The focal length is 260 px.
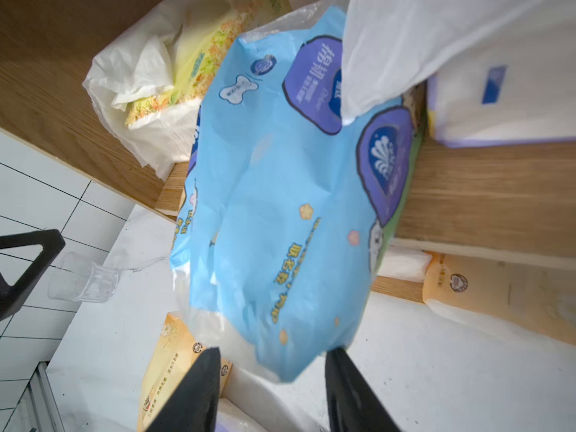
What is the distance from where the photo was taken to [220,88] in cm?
11.6

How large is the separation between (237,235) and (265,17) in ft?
0.544

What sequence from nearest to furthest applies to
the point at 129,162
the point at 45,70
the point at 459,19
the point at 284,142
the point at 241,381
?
the point at 459,19, the point at 284,142, the point at 45,70, the point at 129,162, the point at 241,381

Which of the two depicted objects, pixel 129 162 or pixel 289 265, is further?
pixel 129 162

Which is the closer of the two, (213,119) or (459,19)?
(459,19)

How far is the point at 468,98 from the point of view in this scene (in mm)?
85

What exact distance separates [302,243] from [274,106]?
0.059 metres

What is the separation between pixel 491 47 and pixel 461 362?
8.85 inches

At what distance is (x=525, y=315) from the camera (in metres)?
0.160

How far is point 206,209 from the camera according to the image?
0.092m

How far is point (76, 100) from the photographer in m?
0.168

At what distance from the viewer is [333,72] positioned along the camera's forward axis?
107 millimetres

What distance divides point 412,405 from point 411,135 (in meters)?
0.219

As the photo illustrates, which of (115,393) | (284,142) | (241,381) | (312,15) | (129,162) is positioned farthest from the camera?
(115,393)

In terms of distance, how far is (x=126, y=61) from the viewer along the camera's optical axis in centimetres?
16.1

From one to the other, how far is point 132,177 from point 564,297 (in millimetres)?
295

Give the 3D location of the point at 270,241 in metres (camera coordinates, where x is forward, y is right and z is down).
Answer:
(0.078, -0.006, 0.007)

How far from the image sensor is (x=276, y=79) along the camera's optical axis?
113 mm

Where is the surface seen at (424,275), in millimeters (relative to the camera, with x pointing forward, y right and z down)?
(218, 111, 46)

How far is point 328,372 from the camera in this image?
0.089m

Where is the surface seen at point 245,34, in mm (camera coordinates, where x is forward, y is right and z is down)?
(129, -22, -85)

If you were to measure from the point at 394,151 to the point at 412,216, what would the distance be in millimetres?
38

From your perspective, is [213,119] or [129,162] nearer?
[213,119]
